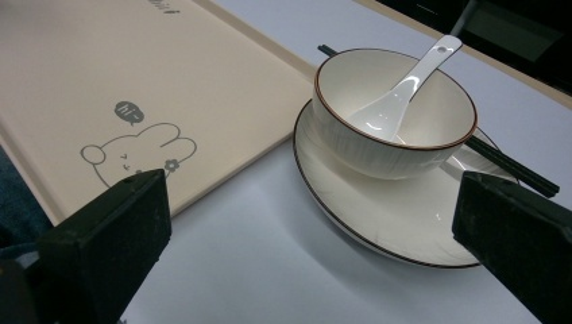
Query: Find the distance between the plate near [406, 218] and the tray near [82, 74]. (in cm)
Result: roughly 31.5cm
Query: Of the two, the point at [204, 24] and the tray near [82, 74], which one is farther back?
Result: the point at [204, 24]
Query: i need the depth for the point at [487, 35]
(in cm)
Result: roughly 140.7cm
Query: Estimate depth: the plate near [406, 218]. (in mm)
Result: roughly 221mm
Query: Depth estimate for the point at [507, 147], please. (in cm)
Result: roughly 30.0cm
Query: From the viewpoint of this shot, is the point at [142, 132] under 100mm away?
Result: no
